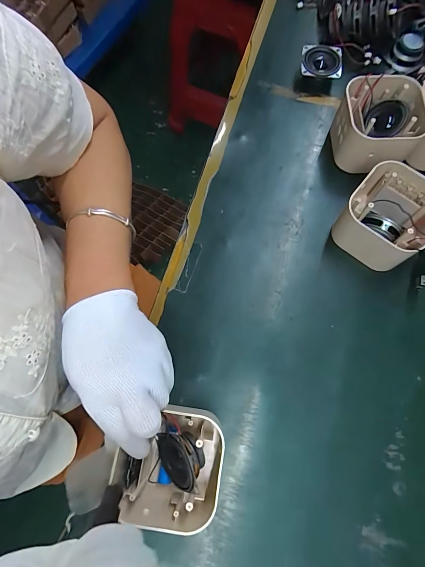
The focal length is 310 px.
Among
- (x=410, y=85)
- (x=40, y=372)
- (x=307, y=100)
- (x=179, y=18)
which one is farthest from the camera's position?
(x=179, y=18)

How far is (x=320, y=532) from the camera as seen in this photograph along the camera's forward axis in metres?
0.274

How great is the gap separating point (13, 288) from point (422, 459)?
15.38 inches

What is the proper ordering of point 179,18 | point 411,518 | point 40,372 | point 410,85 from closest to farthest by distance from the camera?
point 40,372
point 411,518
point 410,85
point 179,18

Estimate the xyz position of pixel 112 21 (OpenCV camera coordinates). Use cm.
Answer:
(-32.8, -86.5, 107.9)

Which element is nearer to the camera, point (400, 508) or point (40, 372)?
point (40, 372)

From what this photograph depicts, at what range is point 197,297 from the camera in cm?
34.1

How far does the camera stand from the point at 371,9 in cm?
41.6

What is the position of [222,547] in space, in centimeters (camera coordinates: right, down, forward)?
(1.0, 24.5, 27.3)

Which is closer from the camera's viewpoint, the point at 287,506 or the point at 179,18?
the point at 287,506

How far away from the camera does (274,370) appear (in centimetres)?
32.4

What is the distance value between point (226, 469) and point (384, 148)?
1.259 ft

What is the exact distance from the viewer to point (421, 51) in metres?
0.422

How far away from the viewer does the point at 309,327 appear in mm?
335

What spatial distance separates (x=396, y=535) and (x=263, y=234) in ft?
1.078

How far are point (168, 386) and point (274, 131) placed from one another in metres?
0.352

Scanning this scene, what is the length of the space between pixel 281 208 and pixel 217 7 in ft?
2.691

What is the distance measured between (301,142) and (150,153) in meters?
0.995

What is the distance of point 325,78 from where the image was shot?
41.6 centimetres

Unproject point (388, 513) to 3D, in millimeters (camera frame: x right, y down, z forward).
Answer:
(169, 219, 275)

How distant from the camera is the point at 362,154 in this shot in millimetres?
365

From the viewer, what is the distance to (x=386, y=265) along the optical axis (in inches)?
13.25

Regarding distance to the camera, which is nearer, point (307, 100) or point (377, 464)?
point (377, 464)
